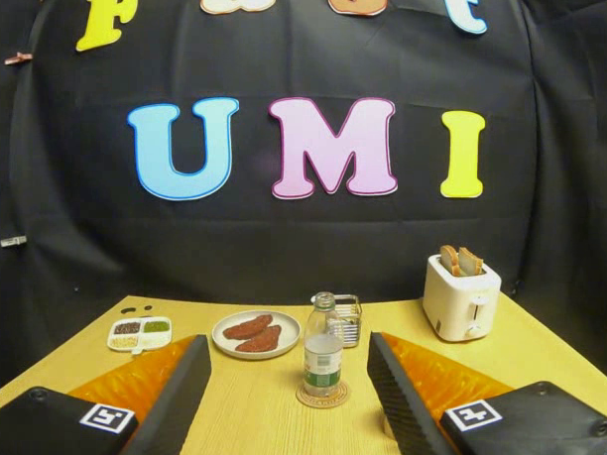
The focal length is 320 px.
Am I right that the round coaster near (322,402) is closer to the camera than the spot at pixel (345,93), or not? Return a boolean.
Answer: true
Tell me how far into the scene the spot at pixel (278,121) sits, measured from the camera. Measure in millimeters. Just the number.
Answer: 820
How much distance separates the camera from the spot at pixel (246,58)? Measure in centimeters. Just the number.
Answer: 77.5
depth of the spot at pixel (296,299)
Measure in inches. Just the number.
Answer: 36.5
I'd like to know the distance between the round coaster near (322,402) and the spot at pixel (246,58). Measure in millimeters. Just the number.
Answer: 938
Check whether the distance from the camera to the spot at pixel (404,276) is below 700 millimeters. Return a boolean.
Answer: false
